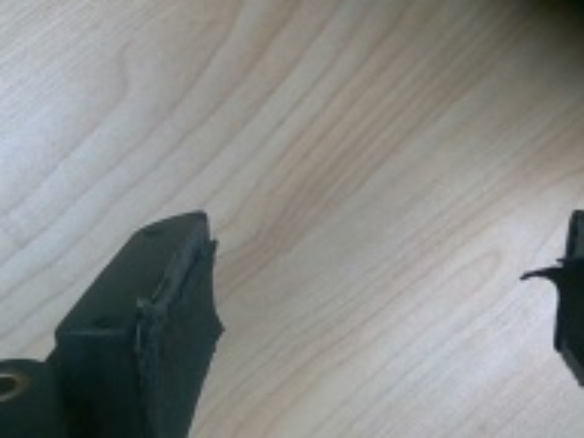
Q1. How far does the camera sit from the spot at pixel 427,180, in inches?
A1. The spot at pixel 427,180 sits about 8.7in away.

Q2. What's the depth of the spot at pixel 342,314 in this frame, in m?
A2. That's 0.215m.

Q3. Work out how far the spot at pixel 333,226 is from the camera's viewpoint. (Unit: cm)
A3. 21.9cm.

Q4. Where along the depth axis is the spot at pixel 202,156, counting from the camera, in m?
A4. 0.221m, roughly.

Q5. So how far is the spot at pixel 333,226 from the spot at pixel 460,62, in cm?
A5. The distance is about 7.3cm.

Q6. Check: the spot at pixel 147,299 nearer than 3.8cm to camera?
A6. No.

